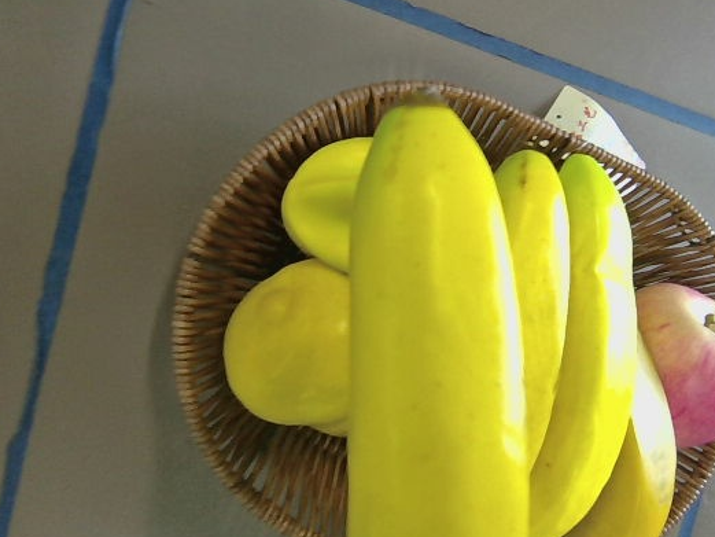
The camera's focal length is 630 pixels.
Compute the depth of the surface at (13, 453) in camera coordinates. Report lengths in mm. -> 335
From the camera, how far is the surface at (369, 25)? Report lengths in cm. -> 34.0
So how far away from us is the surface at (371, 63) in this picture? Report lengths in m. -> 0.342
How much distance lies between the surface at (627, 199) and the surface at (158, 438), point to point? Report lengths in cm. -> 27.1
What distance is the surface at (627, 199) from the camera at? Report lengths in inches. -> 11.6
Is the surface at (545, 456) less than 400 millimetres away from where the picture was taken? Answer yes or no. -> Yes.
